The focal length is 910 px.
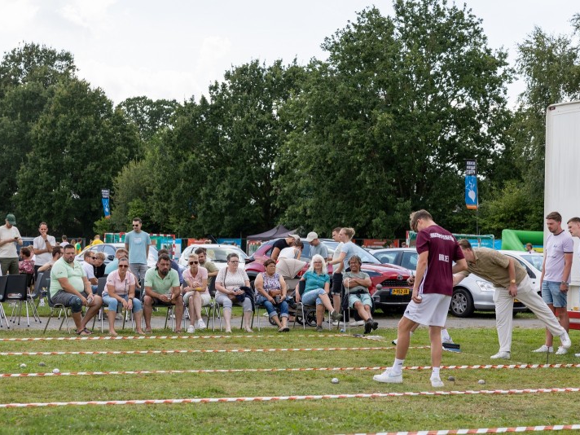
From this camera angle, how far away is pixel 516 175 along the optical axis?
147 feet

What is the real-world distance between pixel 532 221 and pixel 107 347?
4340cm

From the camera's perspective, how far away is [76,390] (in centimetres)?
837

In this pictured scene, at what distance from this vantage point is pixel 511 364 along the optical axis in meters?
11.2

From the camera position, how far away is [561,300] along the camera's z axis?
12.5 m

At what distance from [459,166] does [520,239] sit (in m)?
6.33

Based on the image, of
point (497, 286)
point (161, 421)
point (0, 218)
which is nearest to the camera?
point (161, 421)

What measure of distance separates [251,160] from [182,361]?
4639 cm

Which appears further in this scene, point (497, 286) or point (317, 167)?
point (317, 167)

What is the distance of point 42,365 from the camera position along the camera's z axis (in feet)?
33.6

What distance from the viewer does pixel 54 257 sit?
18353 millimetres

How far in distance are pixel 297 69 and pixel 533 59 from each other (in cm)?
1697

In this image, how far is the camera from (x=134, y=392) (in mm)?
8317

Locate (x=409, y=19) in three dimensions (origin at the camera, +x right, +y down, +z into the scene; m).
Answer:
(5.59, -9.26, 42.55)

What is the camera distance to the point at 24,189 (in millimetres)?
65534

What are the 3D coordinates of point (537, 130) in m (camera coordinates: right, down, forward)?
(11.67, -4.10, 42.91)

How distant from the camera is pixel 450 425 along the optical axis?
22.5 feet

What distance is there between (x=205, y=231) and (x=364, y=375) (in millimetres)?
48724

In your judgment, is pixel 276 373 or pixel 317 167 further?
pixel 317 167

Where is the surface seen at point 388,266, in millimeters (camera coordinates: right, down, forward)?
(2187, 1098, 20221)

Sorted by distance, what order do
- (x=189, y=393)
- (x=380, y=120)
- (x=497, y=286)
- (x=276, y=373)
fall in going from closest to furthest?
1. (x=189, y=393)
2. (x=276, y=373)
3. (x=497, y=286)
4. (x=380, y=120)

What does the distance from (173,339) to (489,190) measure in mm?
32230

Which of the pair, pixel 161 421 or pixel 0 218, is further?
pixel 0 218
